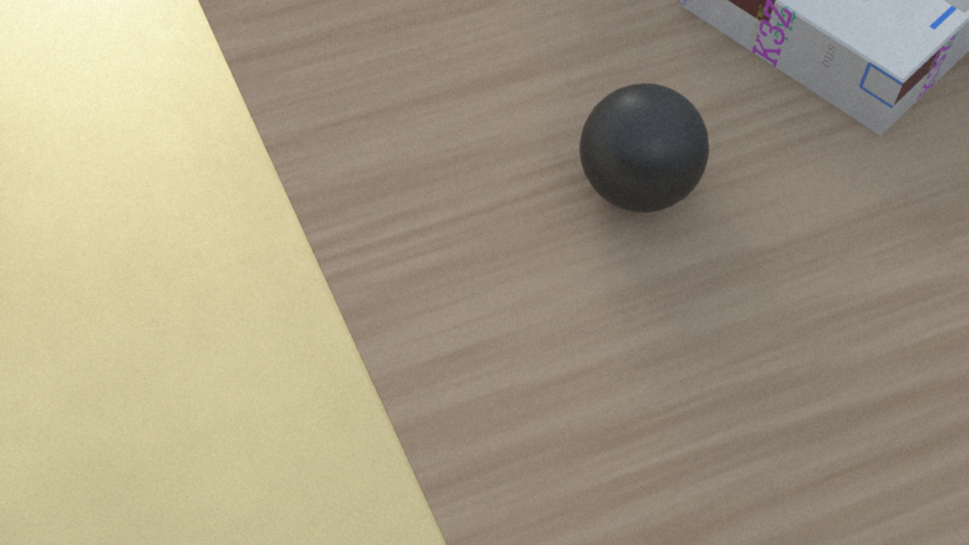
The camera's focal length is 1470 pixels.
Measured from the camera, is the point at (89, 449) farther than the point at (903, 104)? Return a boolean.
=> False
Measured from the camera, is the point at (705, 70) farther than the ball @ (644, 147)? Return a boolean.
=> True
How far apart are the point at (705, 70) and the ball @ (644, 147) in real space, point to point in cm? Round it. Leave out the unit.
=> 8
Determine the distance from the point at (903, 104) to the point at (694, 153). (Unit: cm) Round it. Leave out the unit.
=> 9
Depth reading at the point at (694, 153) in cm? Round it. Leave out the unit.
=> 44
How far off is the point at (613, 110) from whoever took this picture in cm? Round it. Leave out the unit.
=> 44
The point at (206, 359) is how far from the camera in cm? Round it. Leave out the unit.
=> 42
